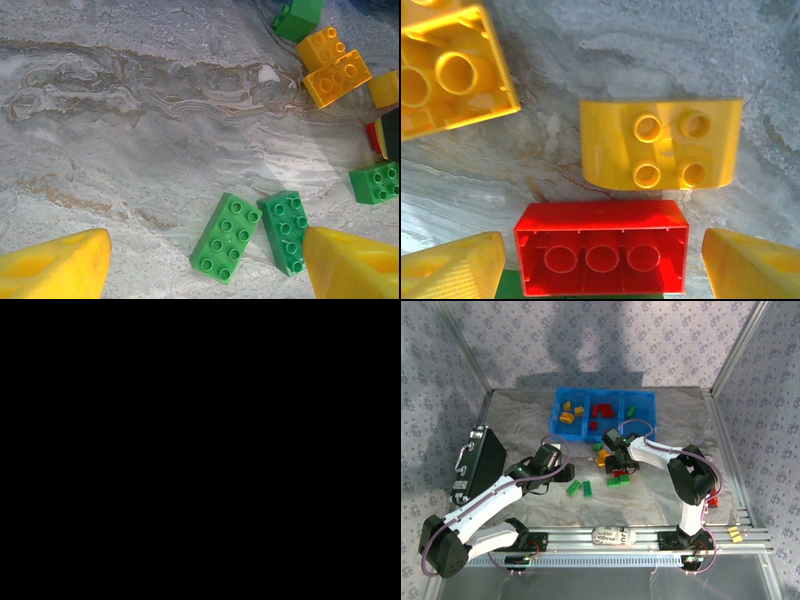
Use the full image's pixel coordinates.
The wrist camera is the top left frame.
| sensor-to-pixel (328, 224) distance | 230 millimeters |
| closest to lens, pixel (250, 280) or pixel (345, 31) | Pixel (250, 280) |
| line length the longer yellow-orange brick near (337, 76) to pixel (388, 65) | 89 millimeters |
| camera-nearest of the small yellow-orange brick near (321, 45) and pixel (388, 65) | The small yellow-orange brick near (321, 45) |
| the longer yellow-orange brick near (337, 76) distance to camera | 227 millimeters |
